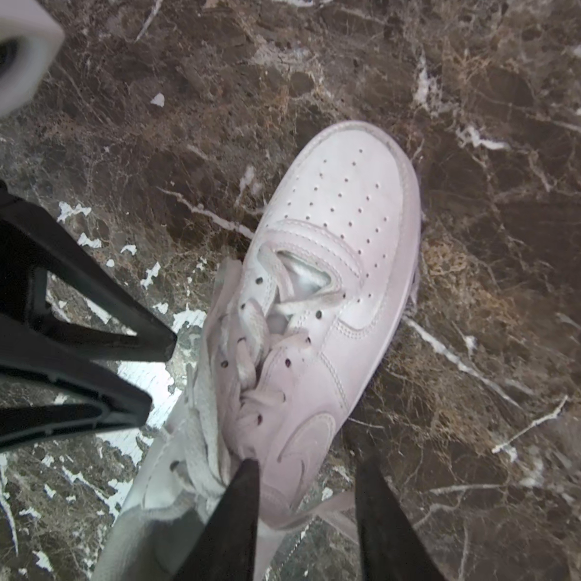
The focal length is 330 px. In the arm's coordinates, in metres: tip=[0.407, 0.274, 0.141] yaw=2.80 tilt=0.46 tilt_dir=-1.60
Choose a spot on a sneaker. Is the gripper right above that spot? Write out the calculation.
Sneaker: at (303, 319)
Spot straight below the gripper: (323, 396)
Error right in the image ≈ -0.009 m
Error up in the image ≈ 0.037 m
Image right, in the arm's axes = (cos(yaw), sin(yaw)) = (cos(2.80), sin(2.80)) = (-0.942, 0.335)
Image up, in the arm's axes = (-sin(yaw), cos(yaw)) = (-0.335, -0.942)
Move = error right * image right + error up * image up = -0.009 * (-0.942, 0.335) + 0.037 * (-0.335, -0.942) = (-0.004, -0.038) m
Target = tip + move = (0.407, 0.274) + (-0.004, -0.038) = (0.403, 0.236) m
Length of the move = sqrt((-0.004)^2 + (-0.038)^2) = 0.038 m
Lined up (within 0.02 m)? 0.038 >= 0.02, so no
